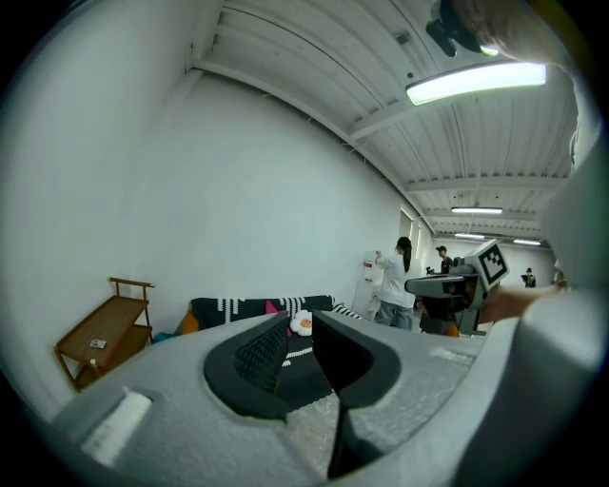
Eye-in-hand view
[request] is point (322, 233) closer than 40 in to the camera
Answer yes or no.
[reply] No.
[request] Which has the lower depth value, point (306, 279) or point (206, 257)?
[reply] Point (206, 257).
[request] Guess how far point (179, 243) is from the lens. Measure in inches.
[reply] 36.1 in.
[request] the camera and point (206, 200) less than 70 in apart? Answer yes or no.
[reply] Yes.
[request] Tell which is farther away: point (241, 239) or point (395, 243).
[reply] Point (395, 243).
